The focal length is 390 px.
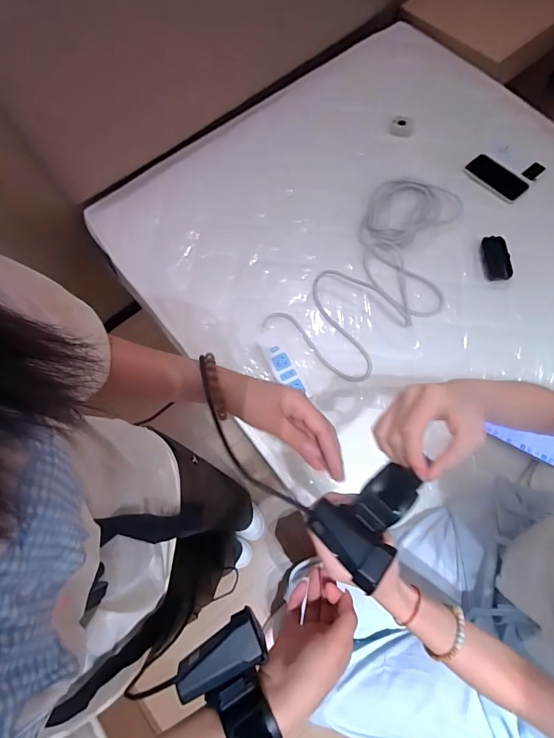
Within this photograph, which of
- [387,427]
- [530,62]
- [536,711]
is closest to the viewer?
[387,427]

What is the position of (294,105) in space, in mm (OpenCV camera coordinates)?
(51, -768, 1134)

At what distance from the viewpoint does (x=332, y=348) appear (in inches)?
34.28

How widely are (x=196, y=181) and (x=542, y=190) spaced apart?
90.6cm

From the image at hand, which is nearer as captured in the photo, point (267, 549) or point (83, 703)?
point (83, 703)

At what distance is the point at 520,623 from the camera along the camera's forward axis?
1.810 feet

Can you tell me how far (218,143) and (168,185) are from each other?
225mm

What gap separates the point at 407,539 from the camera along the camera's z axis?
0.676m

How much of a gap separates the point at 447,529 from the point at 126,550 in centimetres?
55.3

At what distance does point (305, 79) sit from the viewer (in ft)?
4.145

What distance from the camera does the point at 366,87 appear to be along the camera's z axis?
1251 mm

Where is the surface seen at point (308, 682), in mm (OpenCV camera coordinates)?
(25, 244, 302)

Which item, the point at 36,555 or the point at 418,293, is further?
the point at 418,293

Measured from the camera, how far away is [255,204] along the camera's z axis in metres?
1.043

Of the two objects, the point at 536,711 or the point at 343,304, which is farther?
the point at 343,304

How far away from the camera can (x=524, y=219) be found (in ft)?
3.134

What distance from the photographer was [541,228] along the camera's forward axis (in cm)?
94.3

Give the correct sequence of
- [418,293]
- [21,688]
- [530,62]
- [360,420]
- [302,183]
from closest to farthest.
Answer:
1. [21,688]
2. [360,420]
3. [418,293]
4. [302,183]
5. [530,62]

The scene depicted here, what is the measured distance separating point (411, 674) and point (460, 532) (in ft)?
0.771

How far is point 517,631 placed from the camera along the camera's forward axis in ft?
1.794

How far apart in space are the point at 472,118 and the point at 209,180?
0.765 meters

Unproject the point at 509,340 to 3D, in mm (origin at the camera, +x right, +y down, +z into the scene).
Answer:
(535, -66, 895)

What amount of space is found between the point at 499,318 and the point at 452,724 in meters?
0.765
